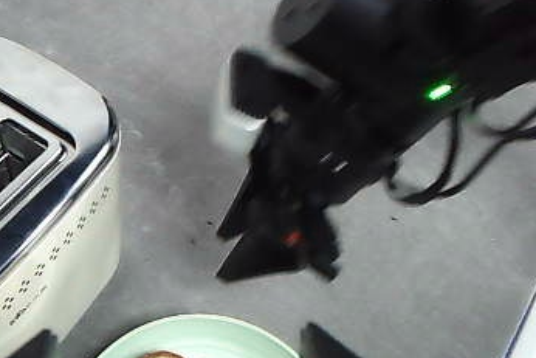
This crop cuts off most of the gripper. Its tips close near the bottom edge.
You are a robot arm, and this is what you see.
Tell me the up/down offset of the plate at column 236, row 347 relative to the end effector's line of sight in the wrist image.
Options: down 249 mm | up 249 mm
down 249 mm

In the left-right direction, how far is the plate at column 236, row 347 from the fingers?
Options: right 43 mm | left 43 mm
right 43 mm

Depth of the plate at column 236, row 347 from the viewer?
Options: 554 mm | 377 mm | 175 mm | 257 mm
554 mm

